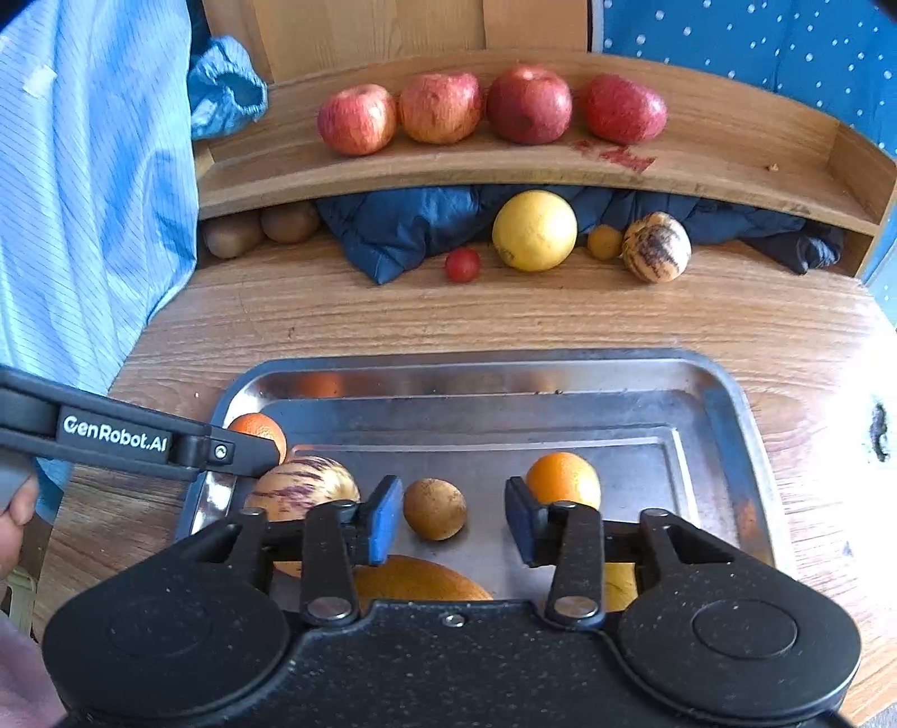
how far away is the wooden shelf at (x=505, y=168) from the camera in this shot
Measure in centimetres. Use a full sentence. In this image, the depth of the wooden shelf at (x=505, y=168) is roughly 25.6cm.
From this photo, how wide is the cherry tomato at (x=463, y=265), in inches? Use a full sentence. To fit around the cherry tomato at (x=463, y=265), the fingers should spread 1.0in.
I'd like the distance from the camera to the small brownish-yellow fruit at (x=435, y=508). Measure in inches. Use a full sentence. In this image, the depth of the small brownish-yellow fruit at (x=435, y=508) is roughly 6.6in.
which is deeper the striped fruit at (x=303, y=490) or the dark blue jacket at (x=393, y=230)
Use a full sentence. Comparing the striped fruit at (x=303, y=490) with the dark blue jacket at (x=393, y=230), the object at greater depth is the dark blue jacket.
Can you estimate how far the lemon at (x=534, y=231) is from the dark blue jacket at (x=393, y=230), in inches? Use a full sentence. Taking depth into account, the dark blue jacket at (x=393, y=230) and the lemon at (x=534, y=231) are 4.0in apart.
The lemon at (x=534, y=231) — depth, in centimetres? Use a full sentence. The camera is separated from the lemon at (x=534, y=231) by 24.8cm.
